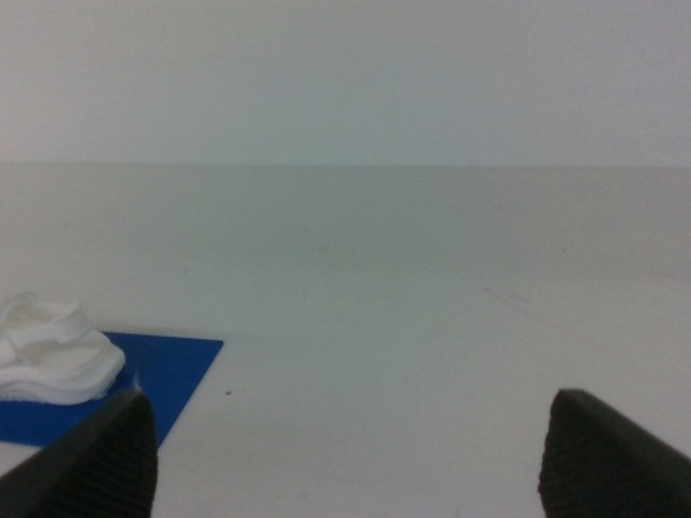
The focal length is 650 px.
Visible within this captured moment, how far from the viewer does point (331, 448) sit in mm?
331

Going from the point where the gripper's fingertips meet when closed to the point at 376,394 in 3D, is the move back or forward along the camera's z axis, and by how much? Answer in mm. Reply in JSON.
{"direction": "forward", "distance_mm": 246}

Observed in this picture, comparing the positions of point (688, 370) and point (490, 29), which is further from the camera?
point (490, 29)

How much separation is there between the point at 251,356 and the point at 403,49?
34.4 centimetres

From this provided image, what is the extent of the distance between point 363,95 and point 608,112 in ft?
0.733

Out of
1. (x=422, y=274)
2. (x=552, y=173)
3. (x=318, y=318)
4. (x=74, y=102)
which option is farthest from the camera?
(x=74, y=102)

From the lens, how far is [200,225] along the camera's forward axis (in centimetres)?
55.2

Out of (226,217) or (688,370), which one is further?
(226,217)

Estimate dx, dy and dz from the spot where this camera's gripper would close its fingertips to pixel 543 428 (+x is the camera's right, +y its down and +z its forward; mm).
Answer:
(99, 54, 217)

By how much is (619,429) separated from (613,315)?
340 mm

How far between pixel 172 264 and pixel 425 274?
19.4 cm

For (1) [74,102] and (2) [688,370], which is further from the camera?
(1) [74,102]

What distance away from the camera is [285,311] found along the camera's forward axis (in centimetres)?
44.2

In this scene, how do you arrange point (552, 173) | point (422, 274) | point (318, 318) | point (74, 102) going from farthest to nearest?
point (74, 102) → point (552, 173) → point (422, 274) → point (318, 318)

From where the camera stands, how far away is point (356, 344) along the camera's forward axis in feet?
1.328

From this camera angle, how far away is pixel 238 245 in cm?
52.2

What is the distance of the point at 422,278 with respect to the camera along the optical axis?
18.52 inches

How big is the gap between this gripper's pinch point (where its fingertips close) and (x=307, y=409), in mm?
244

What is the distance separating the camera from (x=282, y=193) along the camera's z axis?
609mm

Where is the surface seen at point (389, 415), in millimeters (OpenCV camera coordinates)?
(23, 84, 350)

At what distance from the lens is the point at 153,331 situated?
1.401 feet

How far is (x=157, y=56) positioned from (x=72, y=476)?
0.627m

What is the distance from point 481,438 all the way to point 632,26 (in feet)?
1.335

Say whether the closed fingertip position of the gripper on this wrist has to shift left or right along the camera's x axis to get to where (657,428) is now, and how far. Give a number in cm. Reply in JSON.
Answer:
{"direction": "right", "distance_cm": 15.2}

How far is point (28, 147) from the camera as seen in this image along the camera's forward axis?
0.732 meters

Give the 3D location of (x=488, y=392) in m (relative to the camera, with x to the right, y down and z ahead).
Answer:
(0.078, 0.073, 0.362)

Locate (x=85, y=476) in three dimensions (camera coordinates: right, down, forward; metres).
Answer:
(-0.034, 0.029, 0.085)
